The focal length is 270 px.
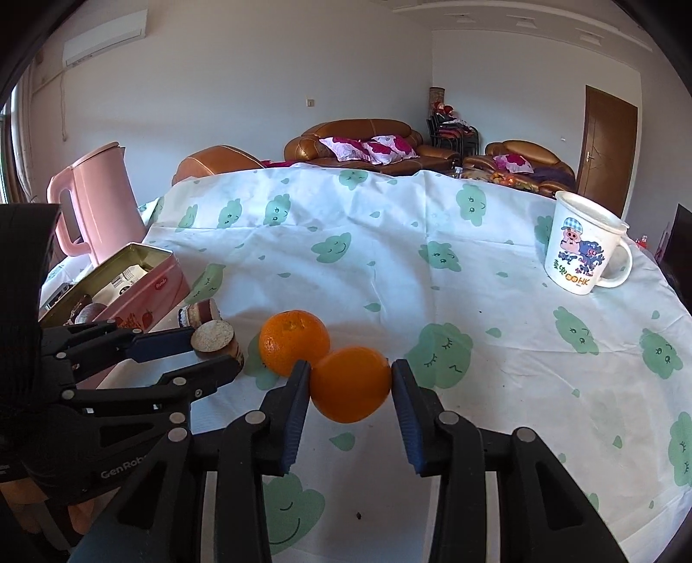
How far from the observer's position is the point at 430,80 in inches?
127.55

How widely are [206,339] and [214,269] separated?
14.2 centimetres

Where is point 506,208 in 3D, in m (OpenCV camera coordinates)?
(0.219, -0.125, 0.309)

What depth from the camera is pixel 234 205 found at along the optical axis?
40.1 centimetres

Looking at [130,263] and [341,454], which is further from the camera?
[130,263]

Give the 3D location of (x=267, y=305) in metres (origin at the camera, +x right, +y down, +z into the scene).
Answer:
(-0.073, 0.006, 0.229)

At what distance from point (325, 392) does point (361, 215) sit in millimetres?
295

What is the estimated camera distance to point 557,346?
0.569 ft

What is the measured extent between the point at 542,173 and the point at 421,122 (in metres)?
2.127

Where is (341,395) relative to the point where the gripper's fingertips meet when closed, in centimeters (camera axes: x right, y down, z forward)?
(-0.4, 0.4, -2.3)

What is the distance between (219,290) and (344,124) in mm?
3002

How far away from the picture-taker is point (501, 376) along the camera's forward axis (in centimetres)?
15.9

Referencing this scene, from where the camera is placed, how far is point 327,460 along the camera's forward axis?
12.6 centimetres

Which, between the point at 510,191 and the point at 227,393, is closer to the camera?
the point at 227,393

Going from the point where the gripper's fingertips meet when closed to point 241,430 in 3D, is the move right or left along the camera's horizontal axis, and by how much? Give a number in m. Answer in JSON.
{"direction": "left", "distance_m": 0.033}

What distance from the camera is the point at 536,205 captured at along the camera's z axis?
12.02 inches

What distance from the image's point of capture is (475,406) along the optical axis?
14.3cm

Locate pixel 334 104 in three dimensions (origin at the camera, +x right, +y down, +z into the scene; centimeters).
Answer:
(-17.4, -227.7, 251.2)

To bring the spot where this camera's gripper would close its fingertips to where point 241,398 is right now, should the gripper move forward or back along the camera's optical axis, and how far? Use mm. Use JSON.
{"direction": "forward", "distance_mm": 28}

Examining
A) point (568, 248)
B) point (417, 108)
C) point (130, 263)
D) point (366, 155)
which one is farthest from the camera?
point (417, 108)

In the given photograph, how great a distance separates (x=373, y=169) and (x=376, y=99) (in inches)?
64.06

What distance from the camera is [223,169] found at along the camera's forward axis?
1.122 meters

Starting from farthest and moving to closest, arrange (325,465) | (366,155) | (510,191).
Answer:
(366,155), (510,191), (325,465)

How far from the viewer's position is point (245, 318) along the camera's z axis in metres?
0.217

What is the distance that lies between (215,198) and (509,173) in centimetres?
321.7

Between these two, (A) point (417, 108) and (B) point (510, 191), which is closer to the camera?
(B) point (510, 191)

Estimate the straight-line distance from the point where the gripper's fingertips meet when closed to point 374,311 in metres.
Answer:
0.096
